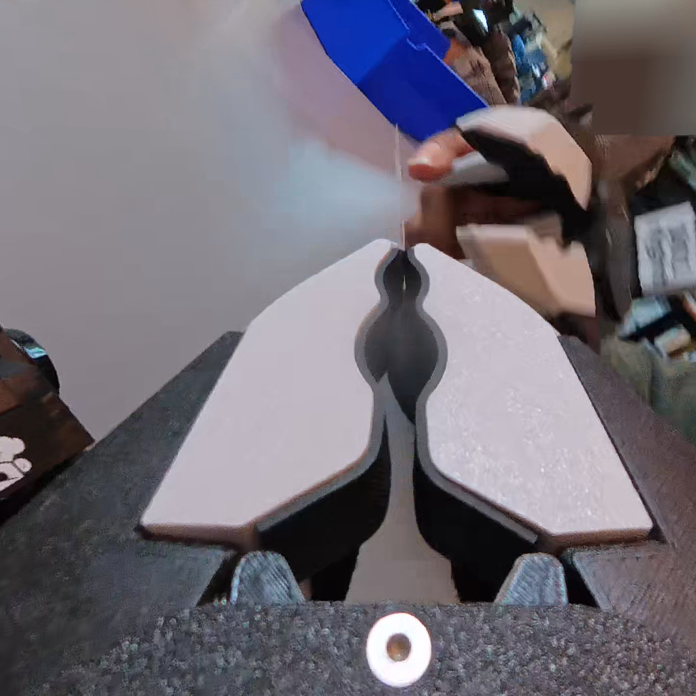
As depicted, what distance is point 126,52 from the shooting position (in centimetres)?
30.8

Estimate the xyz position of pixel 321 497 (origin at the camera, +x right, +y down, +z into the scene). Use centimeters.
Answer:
(-0.3, 1.8, 7.0)

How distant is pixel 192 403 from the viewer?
84 millimetres

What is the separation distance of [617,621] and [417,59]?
24.66 inches

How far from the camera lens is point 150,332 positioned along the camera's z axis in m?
0.219

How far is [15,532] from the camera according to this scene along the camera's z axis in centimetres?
7.0

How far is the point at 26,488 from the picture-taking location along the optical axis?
129 millimetres

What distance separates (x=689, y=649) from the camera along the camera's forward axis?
2.09 inches

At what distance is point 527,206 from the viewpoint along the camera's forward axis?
234mm

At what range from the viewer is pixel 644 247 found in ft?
0.816

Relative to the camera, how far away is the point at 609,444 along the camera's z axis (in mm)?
73

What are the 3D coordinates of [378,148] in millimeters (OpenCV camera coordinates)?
(35, -214, 531)

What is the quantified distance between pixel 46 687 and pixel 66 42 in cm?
31.4

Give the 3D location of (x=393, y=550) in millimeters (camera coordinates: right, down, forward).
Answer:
(23, 88, 249)
